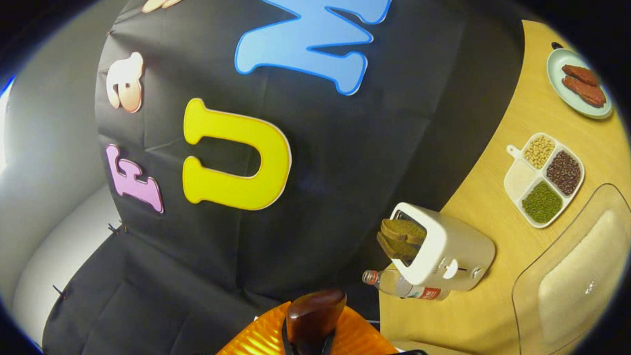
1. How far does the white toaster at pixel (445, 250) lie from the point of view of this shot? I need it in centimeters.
The camera is 27.2 cm from the white toaster at pixel (445, 250).
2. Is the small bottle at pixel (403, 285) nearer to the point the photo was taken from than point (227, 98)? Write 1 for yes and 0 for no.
1
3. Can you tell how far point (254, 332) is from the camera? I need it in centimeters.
Point (254, 332) sits about 7.8 cm away.
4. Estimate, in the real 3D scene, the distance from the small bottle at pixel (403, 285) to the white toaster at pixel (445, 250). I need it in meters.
It comes to 0.127 m.
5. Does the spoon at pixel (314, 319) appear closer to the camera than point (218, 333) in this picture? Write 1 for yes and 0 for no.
1
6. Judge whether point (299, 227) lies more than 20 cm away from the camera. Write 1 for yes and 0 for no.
1
